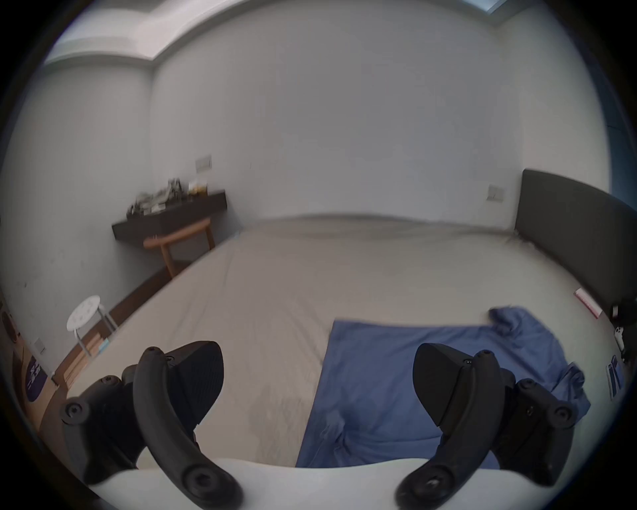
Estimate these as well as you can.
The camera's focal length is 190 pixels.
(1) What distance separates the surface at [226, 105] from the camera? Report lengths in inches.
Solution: 38.0 inches
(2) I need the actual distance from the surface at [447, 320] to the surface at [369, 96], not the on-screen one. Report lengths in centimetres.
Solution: 120.8 centimetres
